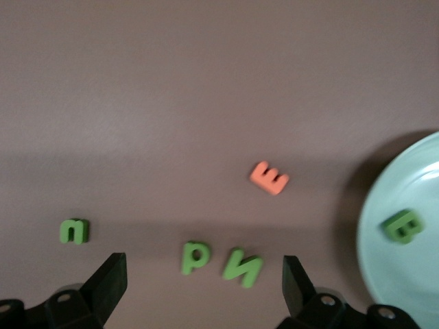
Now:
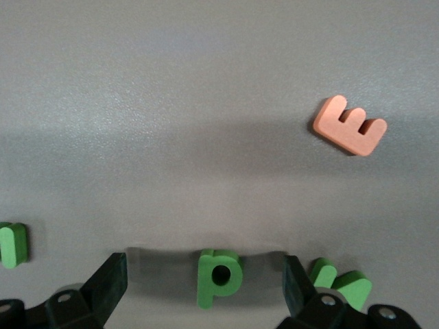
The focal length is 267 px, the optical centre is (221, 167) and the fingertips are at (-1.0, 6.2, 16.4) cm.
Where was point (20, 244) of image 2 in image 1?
[84, 231]
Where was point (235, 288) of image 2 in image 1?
[203, 263]
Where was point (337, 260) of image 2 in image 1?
[247, 247]
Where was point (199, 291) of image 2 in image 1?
[184, 264]
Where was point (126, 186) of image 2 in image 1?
[146, 198]
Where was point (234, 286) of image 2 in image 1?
[203, 261]
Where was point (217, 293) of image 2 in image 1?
[194, 265]
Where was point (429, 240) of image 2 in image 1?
[303, 241]
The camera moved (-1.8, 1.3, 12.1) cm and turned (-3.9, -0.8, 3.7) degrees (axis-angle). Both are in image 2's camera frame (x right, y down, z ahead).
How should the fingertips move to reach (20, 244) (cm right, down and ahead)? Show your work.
Match in image 1: (84, 231)
Lens distortion: small
Without the rotation = (84, 231) rotated by (3.9, 0.8, -3.7) degrees = (94, 220)
Shift in x = 94 − 20 = 74 px
Pixels from centre = 94 − 221 = -127 px
Depth = (focal length × move right − pixels from centre × move ahead) / shift = (267 × (-1.8) − (-127) × 12.1) / 74 = (-480.6 − (-1536.7)) / 74 = 1056.1 / 74 = 14.3 cm
Right of the camera ≈ -10.9 cm
Down from the camera ≈ 4.2 cm
Offset = (right, down, depth) − fingertips = (-10.9, 4.2, 14.3) − (-1.0, 6.2, 16.4) = (-9.9, -2.0, -2.1) cm
If I closed now, would that point be between the fingertips? no
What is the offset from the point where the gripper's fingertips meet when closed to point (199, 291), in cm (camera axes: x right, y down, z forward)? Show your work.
Match in image 1: (184, 264)
Lens distortion: small
Without the rotation = (184, 264) rotated by (3.9, 0.8, -3.7) degrees = (194, 246)
Shift in y = 246 − 291 = -45 px
Pixels from centre = 246 − 167 = 79 px
Depth = (focal length × move down − pixels from centre × move ahead) / shift = (267 × 1.3 − 79 × 12.1) / (-45) = (347.1 − 955.9) / (-45) = -608.8 / (-45) = 13.5 cm
Right of the camera = (x − centre x) × depth / focal length = (199 − 221) × 13.5 / 267 = -1.1 cm
Down from the camera = (y − centre y) × depth / focal length = (291 − 167) × 13.5 / 267 = 6.3 cm
Offset = (right, down, depth) − fingertips = (-1.1, 6.3, 13.5) − (-1.0, 6.2, 16.4) = (-0.1, 0.1, -2.9) cm
If I closed now, would that point be between the fingertips? maybe
